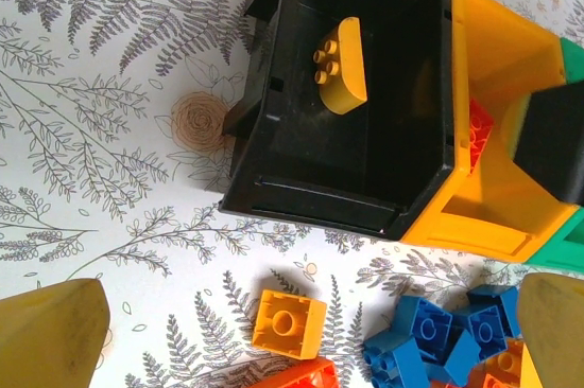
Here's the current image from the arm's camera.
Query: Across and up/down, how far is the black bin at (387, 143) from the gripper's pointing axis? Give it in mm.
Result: right 55 mm and down 54 mm
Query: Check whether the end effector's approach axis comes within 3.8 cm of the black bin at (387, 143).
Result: no
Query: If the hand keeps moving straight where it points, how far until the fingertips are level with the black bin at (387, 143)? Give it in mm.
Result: around 191 mm
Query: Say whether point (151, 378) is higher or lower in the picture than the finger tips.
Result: lower
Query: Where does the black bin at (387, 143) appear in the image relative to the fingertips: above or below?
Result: above
